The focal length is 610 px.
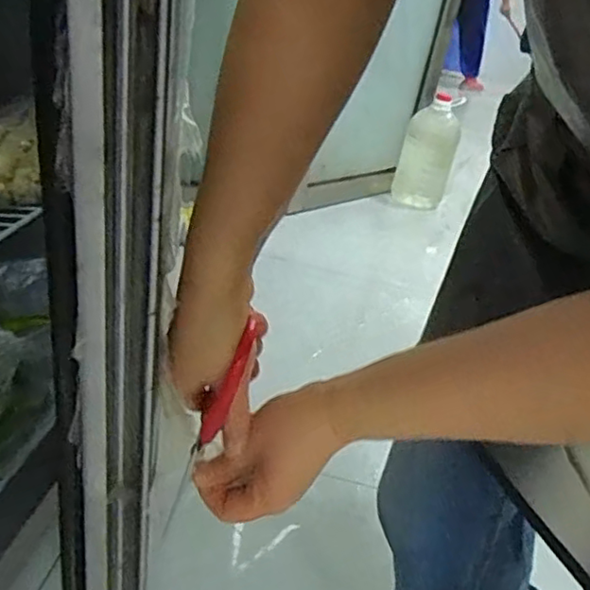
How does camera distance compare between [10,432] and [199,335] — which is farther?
[10,432]

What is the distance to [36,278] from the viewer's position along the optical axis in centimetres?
81.4

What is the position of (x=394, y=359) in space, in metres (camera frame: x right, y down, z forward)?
(0.061, 0.039, 0.373)

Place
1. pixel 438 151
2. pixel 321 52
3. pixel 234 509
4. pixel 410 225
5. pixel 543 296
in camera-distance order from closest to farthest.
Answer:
pixel 321 52 → pixel 234 509 → pixel 543 296 → pixel 410 225 → pixel 438 151

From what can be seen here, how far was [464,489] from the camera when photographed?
523 mm

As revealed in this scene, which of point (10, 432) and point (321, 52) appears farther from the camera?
point (10, 432)

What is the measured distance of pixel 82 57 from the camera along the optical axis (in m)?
0.25

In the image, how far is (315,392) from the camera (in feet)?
1.24

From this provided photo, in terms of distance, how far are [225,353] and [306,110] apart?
5.65 inches

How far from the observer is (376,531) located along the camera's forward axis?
976 mm

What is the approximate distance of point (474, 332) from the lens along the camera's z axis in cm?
35.0

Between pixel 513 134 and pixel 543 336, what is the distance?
0.23 meters

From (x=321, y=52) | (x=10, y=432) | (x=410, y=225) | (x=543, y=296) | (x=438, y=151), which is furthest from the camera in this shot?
(x=438, y=151)

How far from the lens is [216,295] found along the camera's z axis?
13.69 inches

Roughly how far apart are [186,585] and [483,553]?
512mm

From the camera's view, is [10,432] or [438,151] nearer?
[10,432]

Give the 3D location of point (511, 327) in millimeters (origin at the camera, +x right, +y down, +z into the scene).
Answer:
(118, 18, 335)

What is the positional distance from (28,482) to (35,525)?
6.2 centimetres

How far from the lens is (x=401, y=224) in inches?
85.10

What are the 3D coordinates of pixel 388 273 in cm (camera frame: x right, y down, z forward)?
(27.9, -6.4, 183.9)

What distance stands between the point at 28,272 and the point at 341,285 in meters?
1.13

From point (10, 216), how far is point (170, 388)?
0.44m

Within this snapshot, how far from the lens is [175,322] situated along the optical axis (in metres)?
0.35
